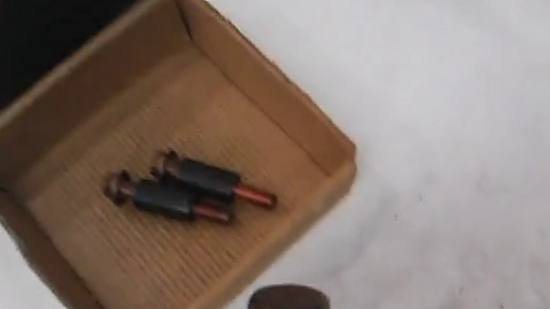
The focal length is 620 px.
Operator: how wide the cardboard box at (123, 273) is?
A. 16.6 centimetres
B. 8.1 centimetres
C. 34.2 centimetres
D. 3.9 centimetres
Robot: A
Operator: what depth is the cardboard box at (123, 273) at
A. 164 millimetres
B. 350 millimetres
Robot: B
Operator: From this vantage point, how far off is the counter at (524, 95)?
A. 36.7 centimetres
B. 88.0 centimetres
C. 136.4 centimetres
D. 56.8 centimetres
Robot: A
